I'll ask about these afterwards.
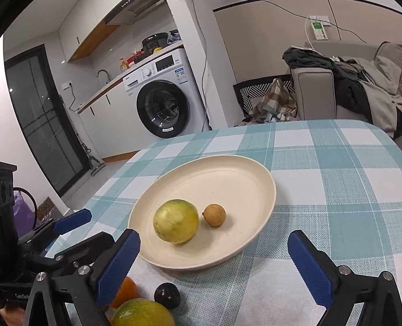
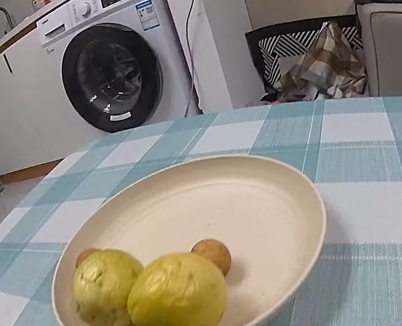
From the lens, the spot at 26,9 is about 196.8 centimetres away.
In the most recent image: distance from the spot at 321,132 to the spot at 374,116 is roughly 7.2 centimetres
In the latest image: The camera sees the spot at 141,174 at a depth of 38.7 centimetres.
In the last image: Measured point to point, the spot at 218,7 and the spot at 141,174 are 108.1 centimetres apart.
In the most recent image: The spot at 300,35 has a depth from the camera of 144.9 centimetres.
